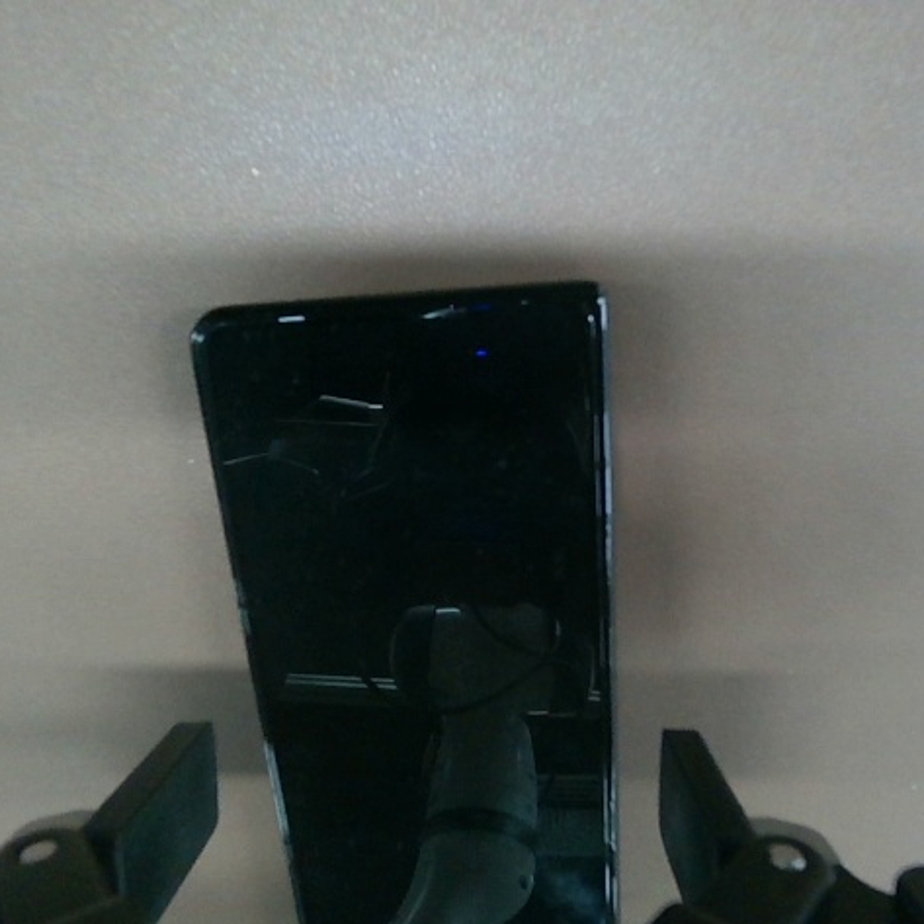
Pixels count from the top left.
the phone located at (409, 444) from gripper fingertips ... 76 mm
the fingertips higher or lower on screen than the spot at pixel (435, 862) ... higher
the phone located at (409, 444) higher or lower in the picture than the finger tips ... higher
